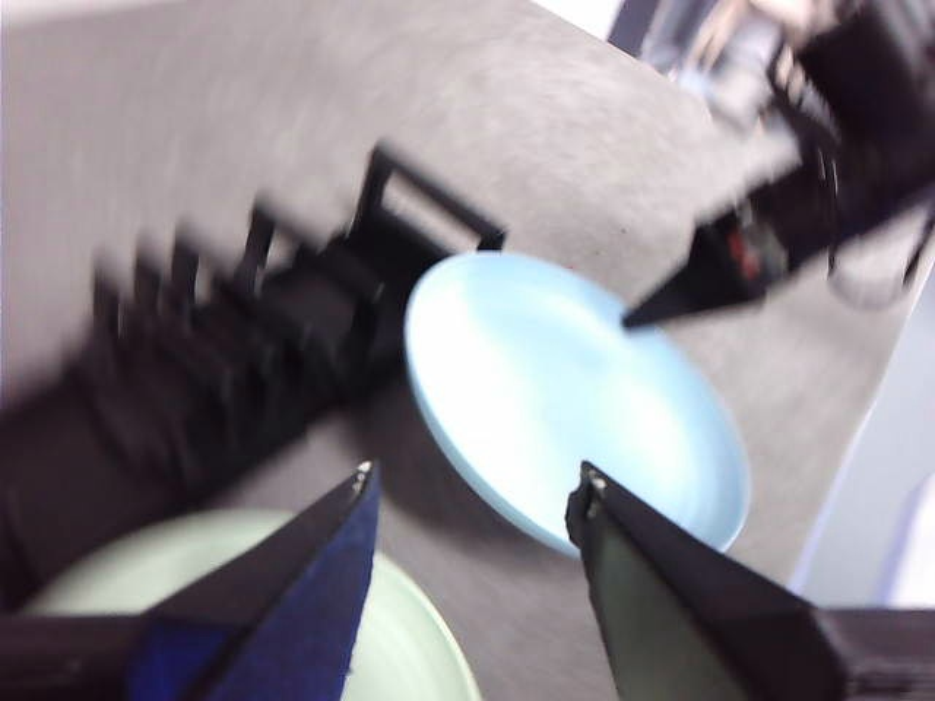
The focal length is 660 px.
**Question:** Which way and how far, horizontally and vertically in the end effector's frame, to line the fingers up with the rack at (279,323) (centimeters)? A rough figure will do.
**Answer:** The sideways and vertical offset from the gripper's axis to the rack at (279,323) is 10 cm to the left and 3 cm down.

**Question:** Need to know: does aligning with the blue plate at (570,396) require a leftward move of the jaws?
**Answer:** No

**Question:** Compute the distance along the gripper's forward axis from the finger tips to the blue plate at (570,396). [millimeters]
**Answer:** Around 258 mm to go.

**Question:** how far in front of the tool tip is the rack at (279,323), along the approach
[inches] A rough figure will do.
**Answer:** Approx. 8 in.

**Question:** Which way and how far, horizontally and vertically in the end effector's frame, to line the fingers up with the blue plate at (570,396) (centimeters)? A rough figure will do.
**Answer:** Move 6 cm to the right and 10 cm down.

